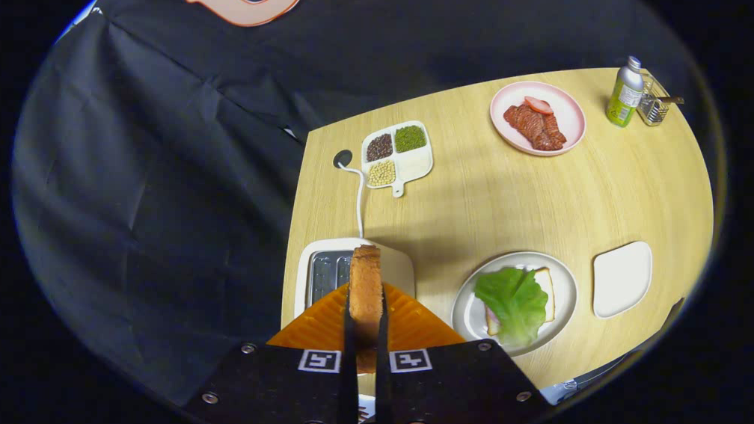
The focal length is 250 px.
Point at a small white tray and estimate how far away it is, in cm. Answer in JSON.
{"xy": [415, 160], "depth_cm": 49.8}
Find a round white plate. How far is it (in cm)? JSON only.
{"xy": [468, 317], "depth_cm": 31.2}
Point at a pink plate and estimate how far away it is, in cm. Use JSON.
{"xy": [571, 120], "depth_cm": 35.9}
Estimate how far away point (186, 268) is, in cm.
61.3
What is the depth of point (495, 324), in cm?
28.0
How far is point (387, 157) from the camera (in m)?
0.54
